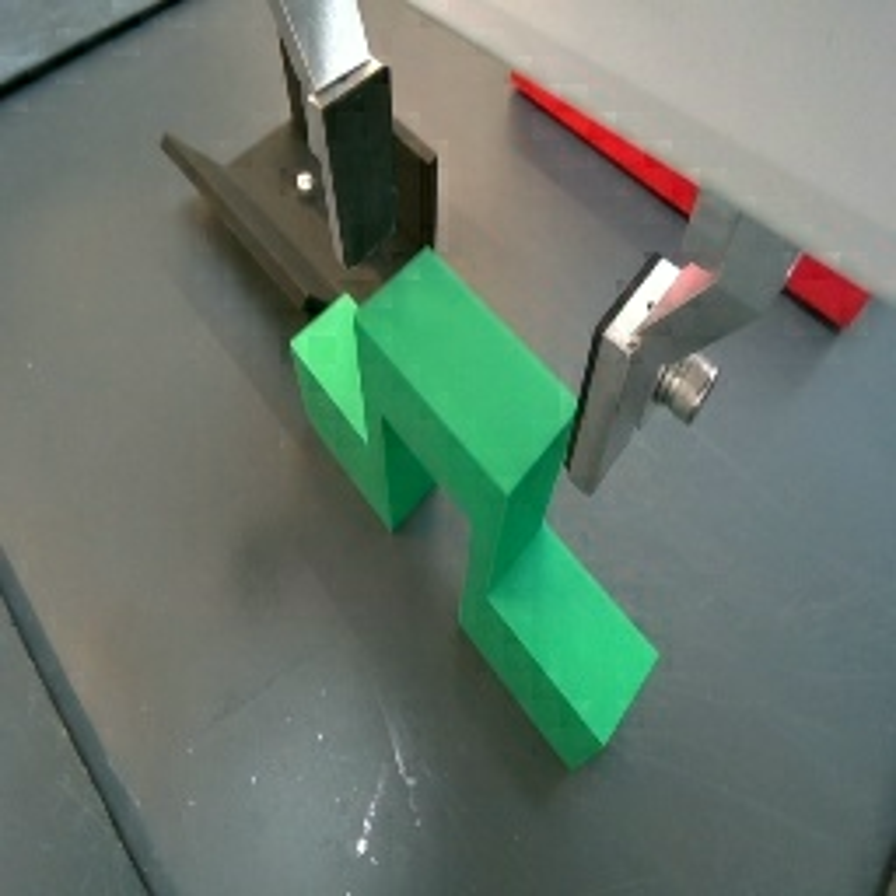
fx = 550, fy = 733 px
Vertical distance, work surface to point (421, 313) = 99 millimetres
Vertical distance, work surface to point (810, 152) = 183 millimetres
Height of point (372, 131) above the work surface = 123 millimetres
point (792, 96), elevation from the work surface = 186 millimetres
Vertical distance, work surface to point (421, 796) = 0 millimetres
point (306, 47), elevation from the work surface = 143 millimetres
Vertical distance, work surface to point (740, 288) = 155 millimetres
